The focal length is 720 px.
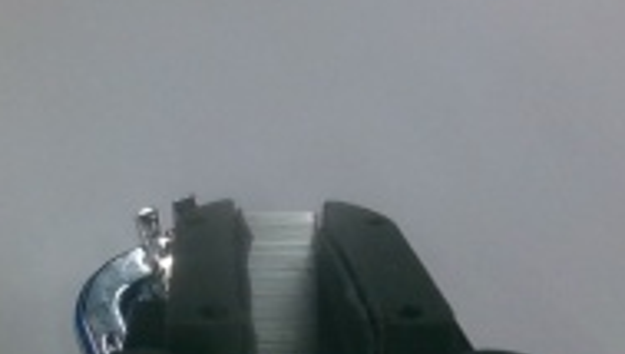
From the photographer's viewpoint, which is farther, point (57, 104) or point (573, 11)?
point (573, 11)

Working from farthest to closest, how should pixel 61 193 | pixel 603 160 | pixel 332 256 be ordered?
pixel 603 160 > pixel 61 193 > pixel 332 256

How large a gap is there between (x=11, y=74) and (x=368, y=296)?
18.1cm

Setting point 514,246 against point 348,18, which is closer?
point 514,246

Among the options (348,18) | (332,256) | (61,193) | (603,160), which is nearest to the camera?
(332,256)

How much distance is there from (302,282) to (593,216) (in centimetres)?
14.1

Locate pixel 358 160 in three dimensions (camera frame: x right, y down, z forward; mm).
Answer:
(13, -5, 219)

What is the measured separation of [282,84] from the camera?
23.1 centimetres

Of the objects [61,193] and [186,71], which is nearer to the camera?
[61,193]

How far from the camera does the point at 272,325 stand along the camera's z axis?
9.8cm

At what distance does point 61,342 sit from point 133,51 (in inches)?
3.91

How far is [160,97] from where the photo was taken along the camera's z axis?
223mm

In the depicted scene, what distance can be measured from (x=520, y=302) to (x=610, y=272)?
0.091 feet

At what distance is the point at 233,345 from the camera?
7.4 centimetres

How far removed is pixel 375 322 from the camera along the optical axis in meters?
0.077

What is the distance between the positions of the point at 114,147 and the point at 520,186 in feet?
0.396

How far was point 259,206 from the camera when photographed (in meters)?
0.207

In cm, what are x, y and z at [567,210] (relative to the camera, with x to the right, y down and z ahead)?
(7.2, 1.0, 21.8)

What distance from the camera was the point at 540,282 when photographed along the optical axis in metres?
0.204

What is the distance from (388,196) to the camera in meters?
0.214

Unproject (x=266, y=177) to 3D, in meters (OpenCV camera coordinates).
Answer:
(-0.014, 0.000, 0.212)

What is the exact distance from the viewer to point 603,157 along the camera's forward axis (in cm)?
22.8

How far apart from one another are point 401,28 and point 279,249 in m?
0.158
